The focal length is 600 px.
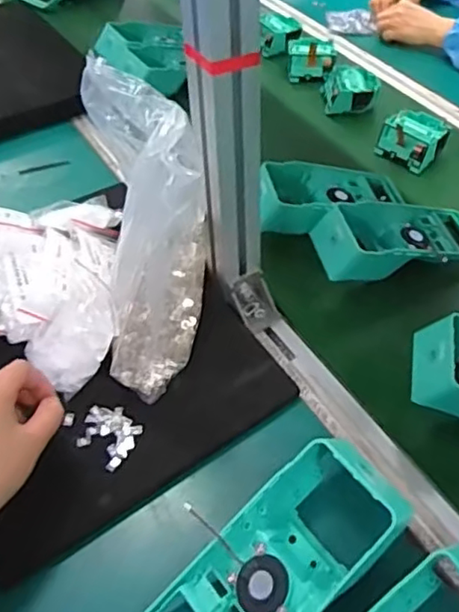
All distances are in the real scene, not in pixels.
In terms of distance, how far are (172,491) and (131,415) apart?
0.073 m

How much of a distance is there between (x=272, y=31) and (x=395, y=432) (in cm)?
69.9

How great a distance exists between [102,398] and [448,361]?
0.291m

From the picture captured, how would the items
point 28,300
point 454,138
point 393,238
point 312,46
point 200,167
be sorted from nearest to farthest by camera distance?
point 200,167 → point 28,300 → point 393,238 → point 454,138 → point 312,46

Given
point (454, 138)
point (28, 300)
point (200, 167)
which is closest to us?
point (200, 167)

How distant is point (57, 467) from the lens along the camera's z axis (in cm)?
50.4

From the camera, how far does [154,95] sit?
425 mm

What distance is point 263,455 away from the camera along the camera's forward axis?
50.2 centimetres

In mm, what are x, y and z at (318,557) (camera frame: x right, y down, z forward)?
(65, 174, 438)

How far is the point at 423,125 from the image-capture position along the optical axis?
0.738 meters

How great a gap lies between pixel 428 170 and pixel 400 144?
50 mm

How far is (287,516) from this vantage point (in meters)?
0.451

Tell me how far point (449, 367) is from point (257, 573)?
0.215m

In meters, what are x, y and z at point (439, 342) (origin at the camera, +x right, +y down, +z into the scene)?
(0.183, 0.032, 0.507)

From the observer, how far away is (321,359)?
57.0 cm

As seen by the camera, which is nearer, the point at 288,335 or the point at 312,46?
the point at 288,335

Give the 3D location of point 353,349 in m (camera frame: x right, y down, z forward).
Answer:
(0.122, 0.042, 0.581)

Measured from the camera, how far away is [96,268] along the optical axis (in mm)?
571

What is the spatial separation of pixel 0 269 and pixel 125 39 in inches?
19.89

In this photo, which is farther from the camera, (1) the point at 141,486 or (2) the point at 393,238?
(2) the point at 393,238

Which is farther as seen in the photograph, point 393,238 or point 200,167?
point 393,238

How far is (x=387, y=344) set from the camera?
0.589 m

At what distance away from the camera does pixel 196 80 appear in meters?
0.433
